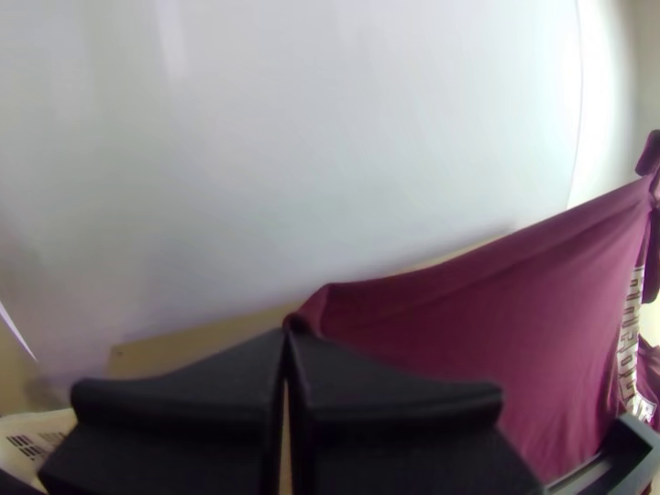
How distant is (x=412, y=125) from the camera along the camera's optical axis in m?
0.605

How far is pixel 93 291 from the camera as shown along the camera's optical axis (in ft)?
1.718

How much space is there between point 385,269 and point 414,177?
23.7cm

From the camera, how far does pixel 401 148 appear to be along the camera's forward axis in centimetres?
62.4

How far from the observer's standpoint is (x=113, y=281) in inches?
20.99

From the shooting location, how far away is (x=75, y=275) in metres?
0.492

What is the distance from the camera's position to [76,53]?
0.309m

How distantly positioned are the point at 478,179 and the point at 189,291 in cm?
74.5

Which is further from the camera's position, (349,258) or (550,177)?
(550,177)

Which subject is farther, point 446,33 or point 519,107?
point 519,107

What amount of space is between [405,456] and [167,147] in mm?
544

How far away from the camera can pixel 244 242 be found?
1.974 ft

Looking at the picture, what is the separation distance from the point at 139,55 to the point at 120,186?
232 millimetres

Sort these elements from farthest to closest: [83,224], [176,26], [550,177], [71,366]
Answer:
[550,177] → [71,366] → [83,224] → [176,26]

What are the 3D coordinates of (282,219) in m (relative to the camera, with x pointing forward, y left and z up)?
(0.608, 0.091, 0.055)

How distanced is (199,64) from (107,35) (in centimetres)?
17.1

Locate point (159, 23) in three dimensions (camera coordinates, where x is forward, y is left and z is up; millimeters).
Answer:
(347, 250, 357)

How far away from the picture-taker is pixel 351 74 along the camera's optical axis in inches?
20.10

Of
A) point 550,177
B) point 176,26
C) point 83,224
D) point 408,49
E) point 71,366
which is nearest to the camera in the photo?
point 176,26

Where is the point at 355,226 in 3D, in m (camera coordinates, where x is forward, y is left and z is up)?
(0.677, -0.054, 0.044)

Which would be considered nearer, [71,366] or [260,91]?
[260,91]

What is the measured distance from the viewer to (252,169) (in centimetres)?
53.7

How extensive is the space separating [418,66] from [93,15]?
59.9 centimetres
